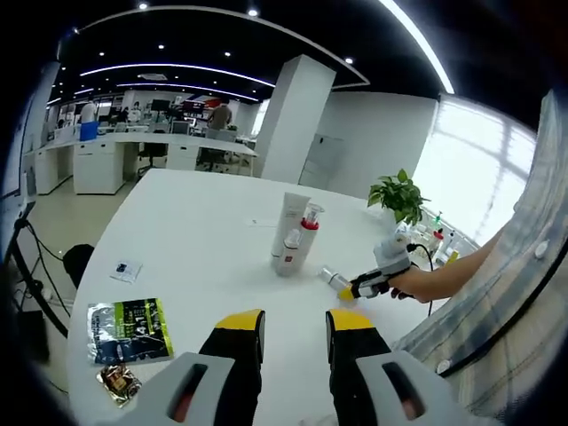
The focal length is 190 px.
* **the green plant at x=399, y=195 range from camera:** 93.8 centimetres
* **the white pump bottle at x=304, y=239 range from camera:** 41.3 centimetres
* **the surface at x=343, y=189 range from camera:** 309.2 centimetres
* **the tall white tube at x=290, y=224 range from camera:** 40.1 centimetres
* **the smaller white bottle at x=288, y=253 range from camera:** 39.8 centimetres
* **the surface at x=396, y=287 range from camera:** 30.8 centimetres
* **the surface at x=427, y=122 camera distance:** 181.3 centimetres
